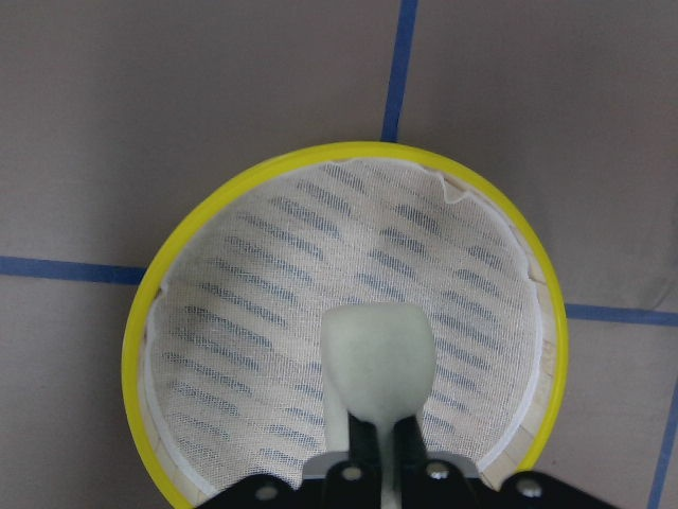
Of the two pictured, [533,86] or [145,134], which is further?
[533,86]

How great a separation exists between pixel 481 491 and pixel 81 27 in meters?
0.27

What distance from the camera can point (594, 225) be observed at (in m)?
0.32

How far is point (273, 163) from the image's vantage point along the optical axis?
21.7 centimetres

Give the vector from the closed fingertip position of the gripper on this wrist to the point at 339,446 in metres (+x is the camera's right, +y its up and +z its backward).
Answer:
(-0.013, -0.006, -0.004)

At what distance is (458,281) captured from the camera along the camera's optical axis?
0.27m

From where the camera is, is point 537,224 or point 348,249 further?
point 537,224

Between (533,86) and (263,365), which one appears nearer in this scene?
(263,365)

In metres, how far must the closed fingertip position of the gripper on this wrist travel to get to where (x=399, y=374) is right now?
0.02

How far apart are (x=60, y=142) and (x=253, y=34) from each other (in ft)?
0.38

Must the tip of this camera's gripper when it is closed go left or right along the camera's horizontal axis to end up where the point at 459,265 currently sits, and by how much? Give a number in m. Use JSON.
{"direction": "right", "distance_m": 0.052}

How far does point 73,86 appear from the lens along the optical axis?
0.25m

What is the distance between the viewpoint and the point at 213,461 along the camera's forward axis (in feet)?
0.86

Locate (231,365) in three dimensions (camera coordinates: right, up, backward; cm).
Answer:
(-6.0, -6.0, -26.3)

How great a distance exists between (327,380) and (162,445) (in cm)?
12.7

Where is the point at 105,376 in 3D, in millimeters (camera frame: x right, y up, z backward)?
(-135, -70, -276)

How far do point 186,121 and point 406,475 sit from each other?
8.51 inches

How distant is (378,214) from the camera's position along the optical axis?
0.26 metres

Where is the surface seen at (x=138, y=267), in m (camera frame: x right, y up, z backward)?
(-0.113, -0.008, -0.271)

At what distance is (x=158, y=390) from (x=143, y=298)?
60 millimetres

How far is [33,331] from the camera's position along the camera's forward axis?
0.872 ft

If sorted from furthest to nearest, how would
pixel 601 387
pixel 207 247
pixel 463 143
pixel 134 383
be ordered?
pixel 601 387, pixel 463 143, pixel 207 247, pixel 134 383

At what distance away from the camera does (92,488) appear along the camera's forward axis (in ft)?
0.93

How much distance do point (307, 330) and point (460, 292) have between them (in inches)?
3.46

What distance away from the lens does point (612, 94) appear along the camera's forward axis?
0.31 metres

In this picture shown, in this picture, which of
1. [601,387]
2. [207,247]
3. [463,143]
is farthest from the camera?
[601,387]

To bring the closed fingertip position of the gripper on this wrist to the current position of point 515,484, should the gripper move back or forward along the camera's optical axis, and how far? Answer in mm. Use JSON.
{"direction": "back", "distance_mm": 53}
